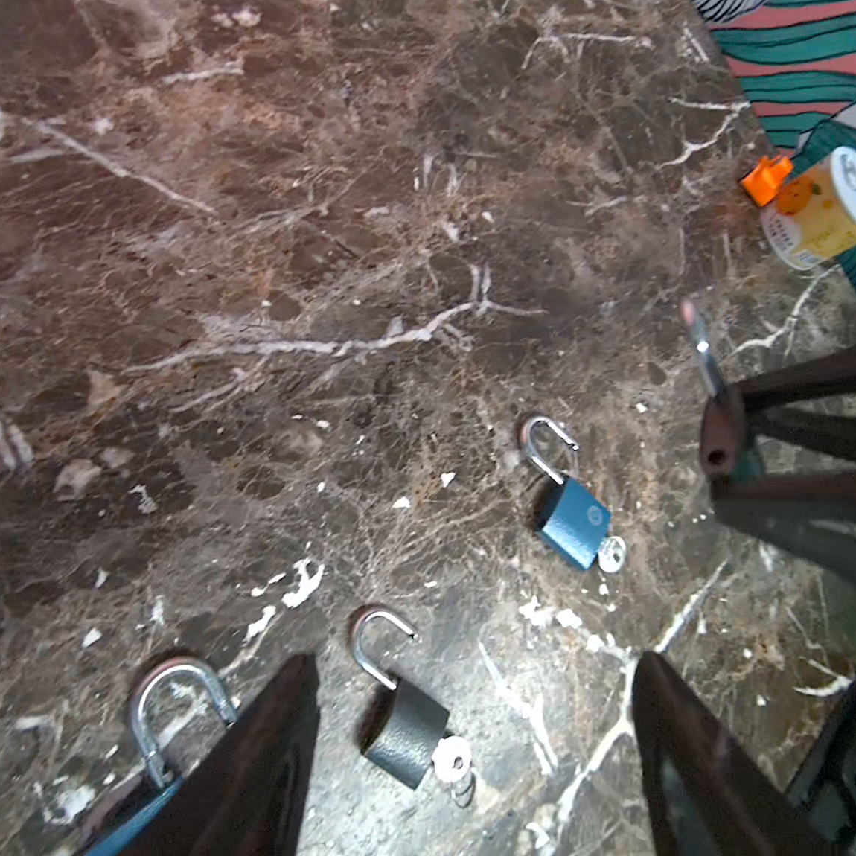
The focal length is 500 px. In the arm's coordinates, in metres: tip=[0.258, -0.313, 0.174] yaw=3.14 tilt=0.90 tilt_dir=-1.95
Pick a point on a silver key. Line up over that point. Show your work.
Silver key: pixel (455, 764)
Going straight down, the gripper lands at: (319, 631)
Gap right in the image ≈ 0.066 m
Gap up in the image ≈ -0.054 m
Image right, in the arm's axes = (cos(yaw), sin(yaw)) = (cos(3.14), sin(3.14)) = (-1.000, 0.002)
Image up, in the arm's axes = (-sin(yaw), cos(yaw)) = (-0.002, -1.000)
Move = gap right × image right + gap up × image up = 0.066 × (-1.000, 0.002) + (-0.054) × (-0.002, -1.000) = (-0.066, 0.054) m
New position = tip + move = (0.258, -0.313) + (-0.066, 0.054) = (0.192, -0.259) m
Distance to move = √((-0.066)² + 0.054²) = 0.085 m
Lined up to begin with (within 0.02 m)? 0.085 ≥ 0.02, so no
